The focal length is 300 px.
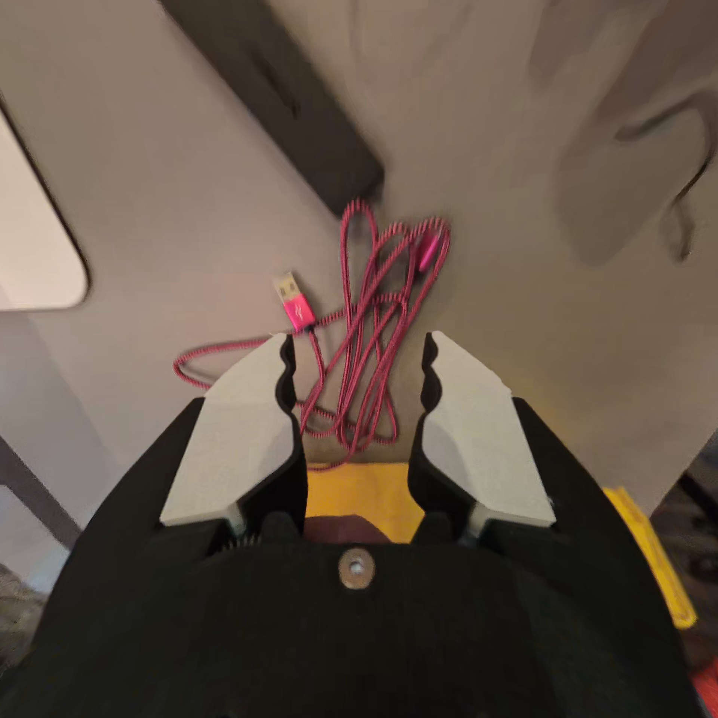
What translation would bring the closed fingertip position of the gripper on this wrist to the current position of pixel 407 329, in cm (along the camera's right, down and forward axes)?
(2.8, -0.7, 3.2)

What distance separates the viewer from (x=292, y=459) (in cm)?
7.1

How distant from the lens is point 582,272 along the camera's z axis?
16.0 cm

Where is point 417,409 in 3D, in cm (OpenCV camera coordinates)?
(4.3, 3.6, 21.8)

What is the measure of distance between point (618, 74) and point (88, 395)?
1.215 feet

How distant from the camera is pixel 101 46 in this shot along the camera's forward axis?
5.13 inches

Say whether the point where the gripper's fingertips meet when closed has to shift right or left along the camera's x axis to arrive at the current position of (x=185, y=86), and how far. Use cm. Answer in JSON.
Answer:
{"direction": "left", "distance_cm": 7.8}

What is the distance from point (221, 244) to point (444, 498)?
0.559 feet

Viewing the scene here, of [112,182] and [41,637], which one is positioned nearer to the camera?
[41,637]

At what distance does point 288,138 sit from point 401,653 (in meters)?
0.165

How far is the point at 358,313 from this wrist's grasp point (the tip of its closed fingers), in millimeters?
31

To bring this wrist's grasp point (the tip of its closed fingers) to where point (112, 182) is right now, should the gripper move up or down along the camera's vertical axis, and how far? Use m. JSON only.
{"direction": "up", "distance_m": 0.082}

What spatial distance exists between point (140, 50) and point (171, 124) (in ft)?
0.085

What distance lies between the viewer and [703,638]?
1708mm

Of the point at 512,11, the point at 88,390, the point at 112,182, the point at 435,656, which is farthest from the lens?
the point at 88,390

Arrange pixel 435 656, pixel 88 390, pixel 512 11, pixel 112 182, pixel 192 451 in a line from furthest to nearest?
pixel 88 390 > pixel 112 182 > pixel 512 11 > pixel 192 451 > pixel 435 656

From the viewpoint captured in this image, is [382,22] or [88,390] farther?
[88,390]

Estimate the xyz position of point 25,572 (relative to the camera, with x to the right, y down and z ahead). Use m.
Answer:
(-0.481, 0.308, 0.435)

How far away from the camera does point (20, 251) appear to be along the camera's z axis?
179 millimetres

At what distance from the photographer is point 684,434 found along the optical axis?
207 millimetres

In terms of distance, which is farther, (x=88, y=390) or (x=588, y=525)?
(x=88, y=390)

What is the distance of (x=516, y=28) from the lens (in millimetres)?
116

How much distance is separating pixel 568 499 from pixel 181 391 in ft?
0.804

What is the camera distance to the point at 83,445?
27.4 cm

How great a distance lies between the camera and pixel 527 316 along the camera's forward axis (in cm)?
17.6

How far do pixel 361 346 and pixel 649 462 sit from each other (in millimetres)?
231

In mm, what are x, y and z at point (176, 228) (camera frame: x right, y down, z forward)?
(-102, -73, 168)
